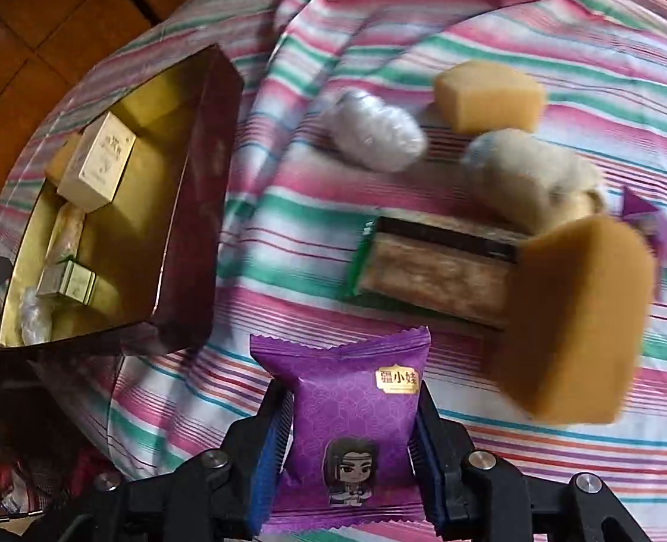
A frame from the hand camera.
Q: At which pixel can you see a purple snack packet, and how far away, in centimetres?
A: column 354, row 411, 9.0 centimetres
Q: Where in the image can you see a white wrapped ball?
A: column 378, row 129
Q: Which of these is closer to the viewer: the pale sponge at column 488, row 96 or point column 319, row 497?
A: Point column 319, row 497 is the nearer one.
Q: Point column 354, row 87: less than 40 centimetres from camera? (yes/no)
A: yes
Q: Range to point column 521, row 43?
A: Depth: 24.0 centimetres.
